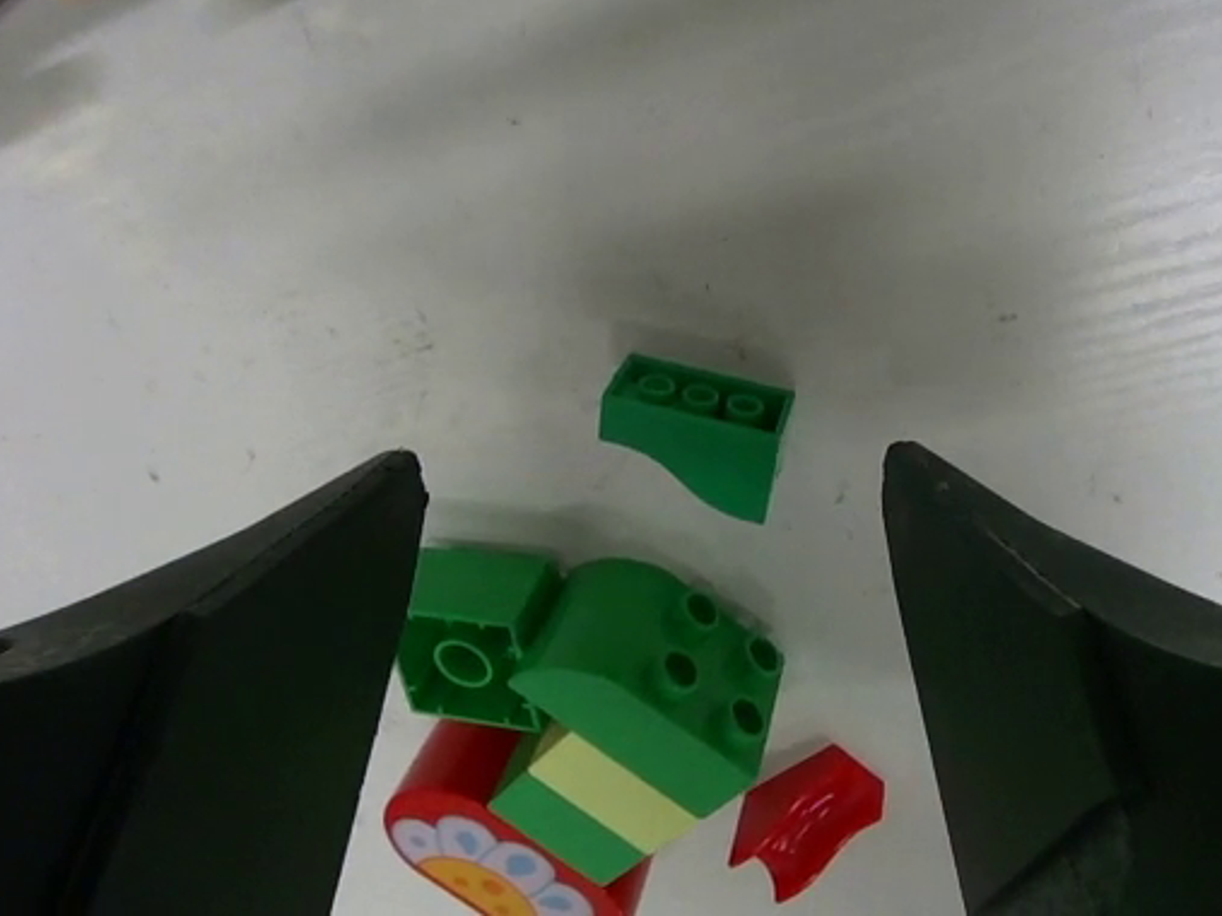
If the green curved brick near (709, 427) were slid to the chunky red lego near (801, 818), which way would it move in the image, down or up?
down
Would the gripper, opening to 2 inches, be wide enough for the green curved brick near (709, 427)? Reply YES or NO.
YES
